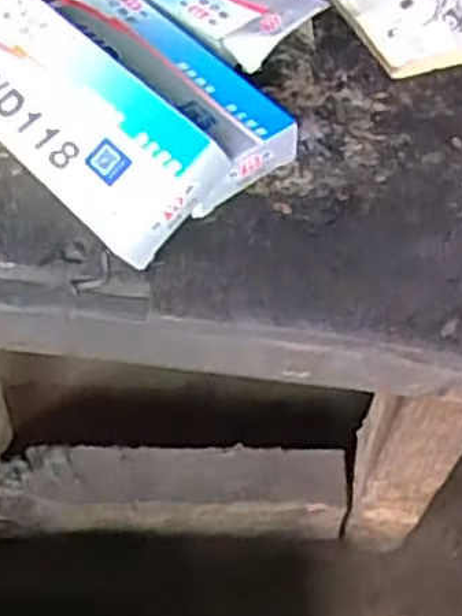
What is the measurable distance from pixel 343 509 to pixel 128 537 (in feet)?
0.532

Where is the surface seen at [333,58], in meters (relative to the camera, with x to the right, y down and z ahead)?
(0.059, -0.143, 0.482)

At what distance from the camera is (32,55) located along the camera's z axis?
1.330 feet

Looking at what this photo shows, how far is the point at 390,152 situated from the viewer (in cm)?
43.5

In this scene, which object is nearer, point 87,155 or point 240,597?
point 87,155

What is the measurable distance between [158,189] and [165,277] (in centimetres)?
4.1

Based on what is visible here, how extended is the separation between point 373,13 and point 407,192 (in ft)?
0.443

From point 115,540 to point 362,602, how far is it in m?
0.183

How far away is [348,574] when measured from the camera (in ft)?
2.099

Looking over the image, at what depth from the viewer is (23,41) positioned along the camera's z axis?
40.7 centimetres

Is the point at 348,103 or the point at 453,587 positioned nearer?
the point at 348,103

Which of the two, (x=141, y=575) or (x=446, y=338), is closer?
(x=446, y=338)

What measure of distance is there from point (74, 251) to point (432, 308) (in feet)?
0.526

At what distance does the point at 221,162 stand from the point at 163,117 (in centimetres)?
3.1

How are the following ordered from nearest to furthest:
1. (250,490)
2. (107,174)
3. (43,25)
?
(107,174), (43,25), (250,490)

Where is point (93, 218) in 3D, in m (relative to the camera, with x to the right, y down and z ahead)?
(-0.058, -0.038, 0.366)

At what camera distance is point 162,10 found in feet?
1.512

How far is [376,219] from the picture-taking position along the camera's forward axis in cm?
40.8

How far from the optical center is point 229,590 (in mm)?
638

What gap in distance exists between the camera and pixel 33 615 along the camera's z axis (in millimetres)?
627

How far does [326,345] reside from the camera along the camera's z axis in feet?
1.233

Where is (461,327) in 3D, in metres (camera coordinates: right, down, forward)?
(0.100, 0.009, 0.371)

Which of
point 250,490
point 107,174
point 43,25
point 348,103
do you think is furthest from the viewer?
point 250,490
